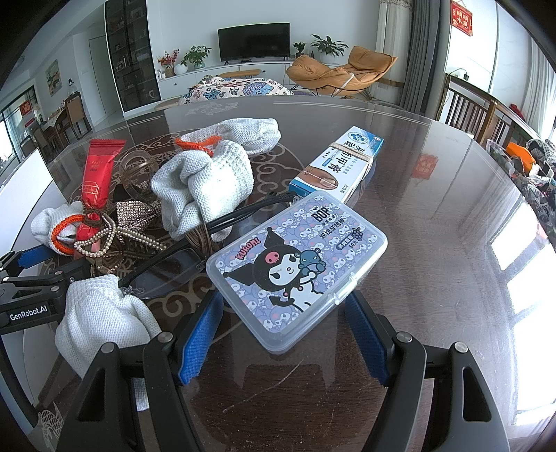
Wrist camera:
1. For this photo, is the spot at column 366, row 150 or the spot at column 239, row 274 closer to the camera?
The spot at column 239, row 274
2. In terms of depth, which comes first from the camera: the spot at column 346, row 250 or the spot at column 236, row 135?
The spot at column 346, row 250
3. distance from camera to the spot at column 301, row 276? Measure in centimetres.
9.8 centimeters
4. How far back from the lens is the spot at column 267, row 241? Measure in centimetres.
11.1 centimeters
